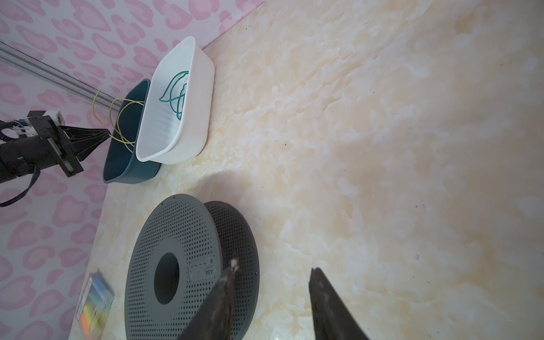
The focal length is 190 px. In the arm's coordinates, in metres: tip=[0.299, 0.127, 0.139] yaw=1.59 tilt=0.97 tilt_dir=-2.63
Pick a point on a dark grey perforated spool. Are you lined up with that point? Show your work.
Dark grey perforated spool: at (237, 238)
Where the gripper would land if lowered straight down: (340, 261)
Offset right in the picture ≈ -0.142 m
Offset up in the picture ≈ 0.023 m
Picture right, in the arm's axes = (cos(yaw), sin(yaw)) = (cos(1.59), sin(1.59)) = (-0.019, 1.000)
Picture up, in the arm's axes = (-sin(yaw), cos(yaw)) = (-1.000, -0.019)
Move = offset right × picture right + offset up × picture up = -0.142 × (-0.019, 1.000) + 0.023 × (-1.000, -0.019) = (-0.020, -0.142) m
Target = tip + move = (0.299, 0.127) + (-0.020, -0.142) = (0.279, -0.015) m
Length of the move = √((-0.020)² + (-0.142)²) = 0.143 m
Lined up (within 0.02 m)? 0.143 ≥ 0.02, so no
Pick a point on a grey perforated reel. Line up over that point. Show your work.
Grey perforated reel: at (193, 235)
Where the gripper would land if lowered straight down: (340, 261)
Offset right in the picture ≈ -0.151 m
Offset up in the picture ≈ 0.026 m
Picture right, in the arm's axes = (cos(yaw), sin(yaw)) = (cos(1.59), sin(1.59)) = (-0.019, 1.000)
Picture up, in the arm's axes = (-sin(yaw), cos(yaw)) = (-1.000, -0.019)
Move = offset right × picture right + offset up × picture up = -0.151 × (-0.019, 1.000) + 0.026 × (-1.000, -0.019) = (-0.023, -0.151) m
Target = tip + move = (0.299, 0.127) + (-0.023, -0.151) = (0.276, -0.024) m
Length of the move = √((-0.023)² + (-0.151)²) = 0.153 m
Already lined up (within 0.02 m)? 0.153 ≥ 0.02, so no
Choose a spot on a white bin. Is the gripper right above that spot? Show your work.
White bin: at (182, 144)
Where the gripper would land if lowered straight down: (340, 261)
Offset right in the picture ≈ -0.235 m
Offset up in the picture ≈ 0.171 m
Picture right, in the arm's axes = (cos(yaw), sin(yaw)) = (cos(1.59), sin(1.59)) = (-0.019, 1.000)
Picture up, in the arm's axes = (-sin(yaw), cos(yaw)) = (-1.000, -0.019)
Move = offset right × picture right + offset up × picture up = -0.235 × (-0.019, 1.000) + 0.171 × (-1.000, -0.019) = (-0.167, -0.238) m
Target = tip + move = (0.299, 0.127) + (-0.167, -0.238) = (0.132, -0.111) m
Length of the move = √((-0.167)² + (-0.238)²) = 0.291 m
Lined up (within 0.02 m)? 0.291 ≥ 0.02, so no
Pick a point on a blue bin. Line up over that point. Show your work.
Blue bin: at (125, 171)
Where the gripper would land if lowered straight down: (340, 261)
Offset right in the picture ≈ -0.400 m
Offset up in the picture ≈ 0.151 m
Picture right, in the arm's axes = (cos(yaw), sin(yaw)) = (cos(1.59), sin(1.59)) = (-0.019, 1.000)
Picture up, in the arm's axes = (-sin(yaw), cos(yaw)) = (-1.000, -0.019)
Move = offset right × picture right + offset up × picture up = -0.400 × (-0.019, 1.000) + 0.151 × (-1.000, -0.019) = (-0.143, -0.403) m
Target = tip + move = (0.299, 0.127) + (-0.143, -0.403) = (0.156, -0.276) m
Length of the move = √((-0.143)² + (-0.403)²) = 0.428 m
Already lined up (within 0.02 m)? 0.428 ≥ 0.02, so no
